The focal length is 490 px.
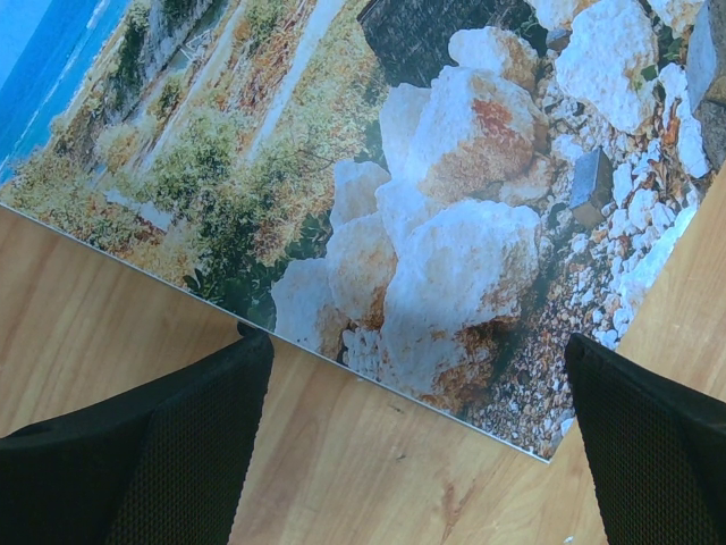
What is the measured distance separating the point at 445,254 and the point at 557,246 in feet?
0.135

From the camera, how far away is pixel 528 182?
15.8cm

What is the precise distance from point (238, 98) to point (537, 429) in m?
0.148

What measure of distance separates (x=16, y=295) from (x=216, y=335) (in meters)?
0.052

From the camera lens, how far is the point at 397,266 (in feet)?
0.508

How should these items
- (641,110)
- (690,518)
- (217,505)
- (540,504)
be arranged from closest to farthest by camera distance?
1. (690,518)
2. (217,505)
3. (641,110)
4. (540,504)

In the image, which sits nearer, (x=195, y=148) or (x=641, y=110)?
(x=195, y=148)

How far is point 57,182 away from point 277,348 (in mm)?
74

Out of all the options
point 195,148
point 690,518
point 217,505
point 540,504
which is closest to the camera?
point 690,518

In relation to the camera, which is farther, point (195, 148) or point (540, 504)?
point (540, 504)

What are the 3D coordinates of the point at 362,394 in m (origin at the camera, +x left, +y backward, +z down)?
(0.000, -0.164, 0.041)

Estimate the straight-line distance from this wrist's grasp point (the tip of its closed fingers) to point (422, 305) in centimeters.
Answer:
1.4

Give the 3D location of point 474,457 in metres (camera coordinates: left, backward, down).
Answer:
(-0.041, -0.176, 0.068)

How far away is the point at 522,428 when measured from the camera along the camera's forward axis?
17.2 centimetres

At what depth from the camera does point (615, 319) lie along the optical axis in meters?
0.171

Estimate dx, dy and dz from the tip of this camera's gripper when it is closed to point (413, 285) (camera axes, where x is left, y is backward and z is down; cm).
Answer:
(0.0, -0.8, -1.6)

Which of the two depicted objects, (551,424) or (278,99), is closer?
(278,99)

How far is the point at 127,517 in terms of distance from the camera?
0.267ft

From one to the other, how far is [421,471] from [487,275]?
7.4 centimetres

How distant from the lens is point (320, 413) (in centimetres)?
16.3

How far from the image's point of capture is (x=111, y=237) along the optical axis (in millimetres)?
140

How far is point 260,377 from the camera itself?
0.464ft

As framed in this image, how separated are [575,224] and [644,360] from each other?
6.7 centimetres

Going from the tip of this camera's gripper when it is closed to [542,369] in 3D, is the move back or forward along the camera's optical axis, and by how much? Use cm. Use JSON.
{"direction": "forward", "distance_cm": 2.1}

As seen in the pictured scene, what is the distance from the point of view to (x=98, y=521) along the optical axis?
0.075 m

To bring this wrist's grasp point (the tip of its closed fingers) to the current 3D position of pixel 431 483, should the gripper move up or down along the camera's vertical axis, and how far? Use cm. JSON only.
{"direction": "down", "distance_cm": 5.6}

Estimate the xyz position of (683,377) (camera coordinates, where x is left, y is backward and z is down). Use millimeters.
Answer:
(-133, -188, 44)
